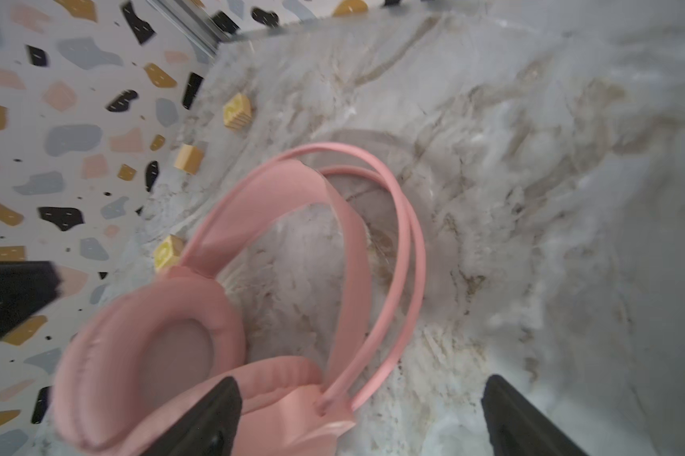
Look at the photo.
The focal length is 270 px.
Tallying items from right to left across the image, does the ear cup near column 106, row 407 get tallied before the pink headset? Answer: No
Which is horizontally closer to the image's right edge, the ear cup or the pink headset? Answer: The pink headset
